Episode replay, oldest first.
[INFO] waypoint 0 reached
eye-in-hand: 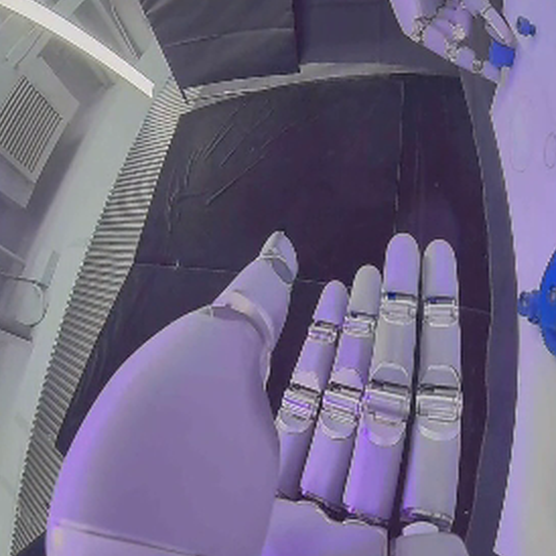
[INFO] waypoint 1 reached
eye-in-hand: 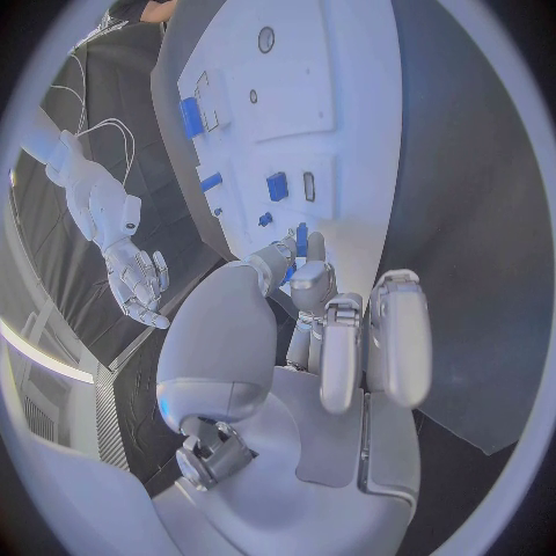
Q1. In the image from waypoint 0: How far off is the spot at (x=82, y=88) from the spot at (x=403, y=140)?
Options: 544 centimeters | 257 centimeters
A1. 257 centimeters

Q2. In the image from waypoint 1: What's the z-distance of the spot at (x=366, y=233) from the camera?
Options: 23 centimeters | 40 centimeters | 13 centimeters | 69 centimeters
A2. 13 centimeters

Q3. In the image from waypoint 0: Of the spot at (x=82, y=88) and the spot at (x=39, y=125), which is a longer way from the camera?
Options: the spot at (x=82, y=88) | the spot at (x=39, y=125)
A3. the spot at (x=82, y=88)

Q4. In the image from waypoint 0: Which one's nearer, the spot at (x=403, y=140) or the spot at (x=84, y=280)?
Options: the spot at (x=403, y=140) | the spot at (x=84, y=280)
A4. the spot at (x=403, y=140)

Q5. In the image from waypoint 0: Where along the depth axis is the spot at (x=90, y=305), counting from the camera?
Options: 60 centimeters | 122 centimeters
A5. 122 centimeters

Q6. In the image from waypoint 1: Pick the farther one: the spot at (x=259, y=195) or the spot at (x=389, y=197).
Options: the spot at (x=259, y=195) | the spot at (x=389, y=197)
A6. the spot at (x=259, y=195)

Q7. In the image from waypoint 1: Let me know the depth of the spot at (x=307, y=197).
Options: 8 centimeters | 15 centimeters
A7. 15 centimeters

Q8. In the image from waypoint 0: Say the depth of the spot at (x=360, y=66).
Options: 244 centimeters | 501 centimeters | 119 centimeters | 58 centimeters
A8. 119 centimeters

